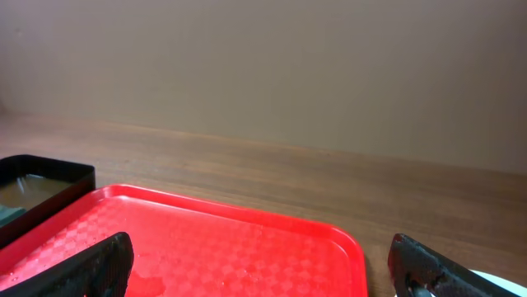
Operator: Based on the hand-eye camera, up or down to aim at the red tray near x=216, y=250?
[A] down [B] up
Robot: [A] down
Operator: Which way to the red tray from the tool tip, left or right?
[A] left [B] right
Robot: [A] left
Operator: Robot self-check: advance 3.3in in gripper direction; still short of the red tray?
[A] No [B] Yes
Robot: [B] Yes
